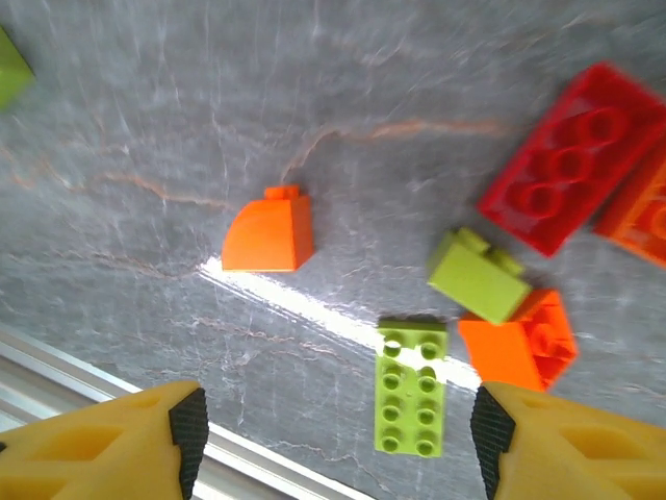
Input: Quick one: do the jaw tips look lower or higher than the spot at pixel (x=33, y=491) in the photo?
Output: higher
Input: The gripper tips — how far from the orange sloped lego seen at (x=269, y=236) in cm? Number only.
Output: 8.3
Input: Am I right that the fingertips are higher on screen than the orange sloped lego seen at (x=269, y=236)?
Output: no
